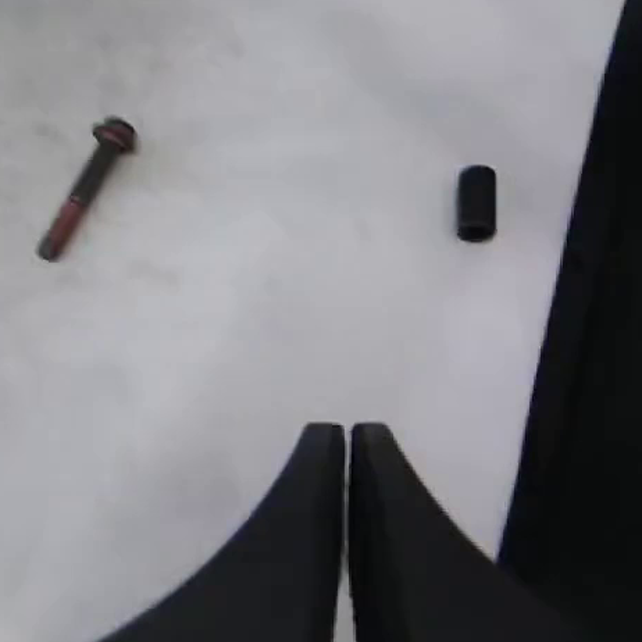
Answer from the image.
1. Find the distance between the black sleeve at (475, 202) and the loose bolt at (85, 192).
17.5 centimetres
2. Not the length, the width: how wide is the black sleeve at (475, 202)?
1.8 centimetres
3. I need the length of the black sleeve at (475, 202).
3.6 centimetres
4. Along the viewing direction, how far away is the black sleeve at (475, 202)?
31.2 centimetres
